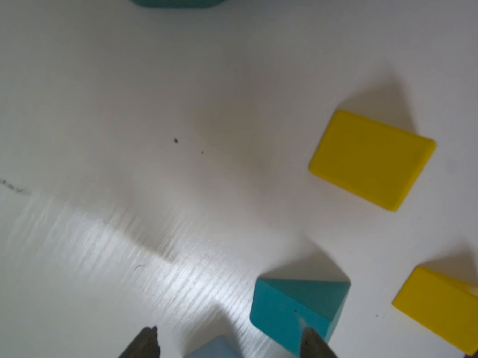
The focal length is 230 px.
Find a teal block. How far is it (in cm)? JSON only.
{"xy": [293, 305], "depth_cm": 11.7}
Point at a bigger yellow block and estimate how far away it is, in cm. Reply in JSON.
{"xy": [445, 303], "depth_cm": 13.2}
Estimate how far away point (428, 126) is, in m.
0.111
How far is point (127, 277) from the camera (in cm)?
12.0
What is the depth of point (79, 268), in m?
0.115
